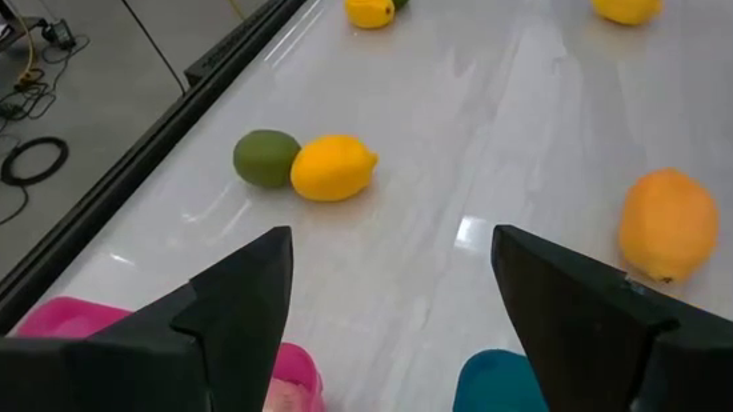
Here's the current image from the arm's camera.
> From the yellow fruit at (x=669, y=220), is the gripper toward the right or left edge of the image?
left
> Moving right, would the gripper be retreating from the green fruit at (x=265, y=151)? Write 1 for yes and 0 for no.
1
